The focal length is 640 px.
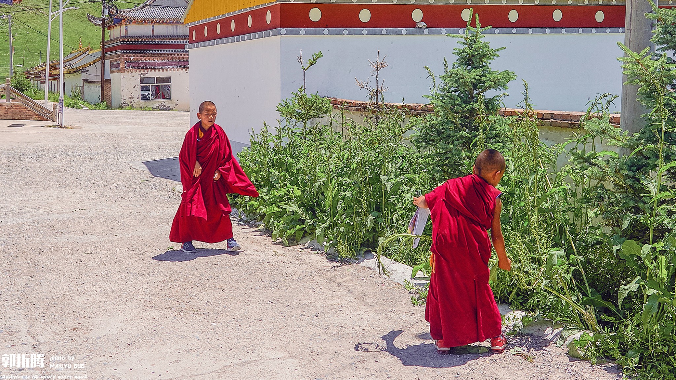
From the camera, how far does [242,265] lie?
6.14 metres

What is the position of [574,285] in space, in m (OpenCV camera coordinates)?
(1.55, 0.62, 4.18)

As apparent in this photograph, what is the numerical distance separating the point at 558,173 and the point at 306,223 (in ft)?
9.35

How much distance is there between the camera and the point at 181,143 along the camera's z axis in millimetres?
19609

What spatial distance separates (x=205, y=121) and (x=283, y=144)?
3628 mm

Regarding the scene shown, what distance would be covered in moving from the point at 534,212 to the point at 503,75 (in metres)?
1.41

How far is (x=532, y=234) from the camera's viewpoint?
427 cm

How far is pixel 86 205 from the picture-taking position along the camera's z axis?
29.9 feet

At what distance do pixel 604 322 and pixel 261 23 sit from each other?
7.77m

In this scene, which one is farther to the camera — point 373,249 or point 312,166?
point 312,166

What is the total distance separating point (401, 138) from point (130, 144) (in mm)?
13003

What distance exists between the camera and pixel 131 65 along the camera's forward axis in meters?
41.2

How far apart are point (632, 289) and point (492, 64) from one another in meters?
7.94

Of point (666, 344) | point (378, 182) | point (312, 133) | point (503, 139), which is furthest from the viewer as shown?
point (312, 133)

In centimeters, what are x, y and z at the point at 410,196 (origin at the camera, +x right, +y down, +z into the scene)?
(67, 6, 596)

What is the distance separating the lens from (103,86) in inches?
1726

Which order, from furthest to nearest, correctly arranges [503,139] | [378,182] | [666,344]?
[378,182] > [503,139] > [666,344]

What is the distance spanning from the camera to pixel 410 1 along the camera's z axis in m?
10.5

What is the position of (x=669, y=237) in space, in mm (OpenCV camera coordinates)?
(1908, 275, 3686)

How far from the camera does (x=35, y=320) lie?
4680 mm

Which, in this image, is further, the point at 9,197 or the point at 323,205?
the point at 9,197

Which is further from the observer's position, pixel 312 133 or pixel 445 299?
pixel 312 133

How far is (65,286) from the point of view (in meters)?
5.48
